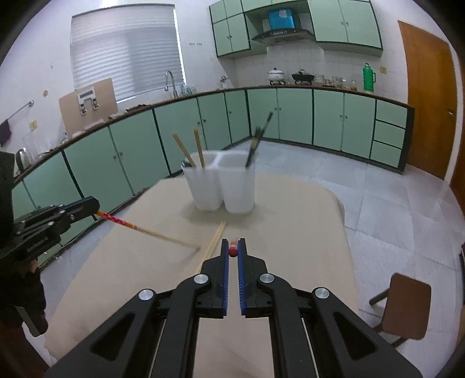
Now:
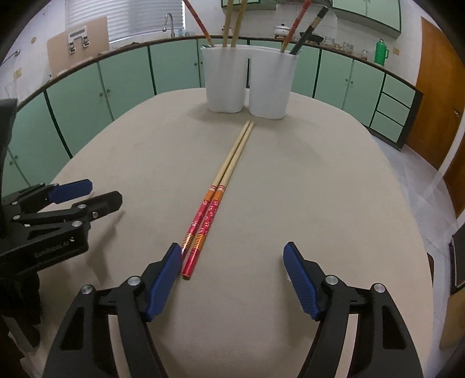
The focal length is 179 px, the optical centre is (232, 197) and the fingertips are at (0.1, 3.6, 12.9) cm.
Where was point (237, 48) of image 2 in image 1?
[206, 169]
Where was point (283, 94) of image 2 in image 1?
[248, 195]
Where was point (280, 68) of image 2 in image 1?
[239, 180]
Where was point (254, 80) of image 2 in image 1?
[224, 189]
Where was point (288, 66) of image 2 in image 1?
[245, 177]
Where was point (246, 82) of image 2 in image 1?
[220, 189]
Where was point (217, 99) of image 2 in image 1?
[201, 201]
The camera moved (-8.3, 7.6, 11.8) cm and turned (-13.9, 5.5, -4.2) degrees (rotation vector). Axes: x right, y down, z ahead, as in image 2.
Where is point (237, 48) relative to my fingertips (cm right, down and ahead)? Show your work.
Same point in image 1: (206, 169)
Lens distortion: too large to triangulate
Depth ≈ 19.5 cm
Right of the camera ≈ 0.7 cm
Down from the camera ≈ -21.8 cm
From the fingertips = (right, down, depth) - fingertips = (0.7, -21.8, 19.5) - (0.1, 3.6, 12.9) = (0.6, -25.4, 6.6) cm
Would the fingertips close on that exact spot? no
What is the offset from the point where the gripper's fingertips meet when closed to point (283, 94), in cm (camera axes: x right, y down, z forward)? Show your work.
Same point in image 1: (248, 195)
Lens distortion: too large to triangulate
Depth ≈ 24.7 cm
Right of the camera ≈ 8.3 cm
Down from the camera ≈ -16.8 cm
From the fingertips = (right, down, depth) - fingertips = (8.3, -16.8, 24.7) - (0.1, 3.6, 12.9) = (8.2, -20.4, 11.8) cm
Would the fingertips close on that exact spot? no
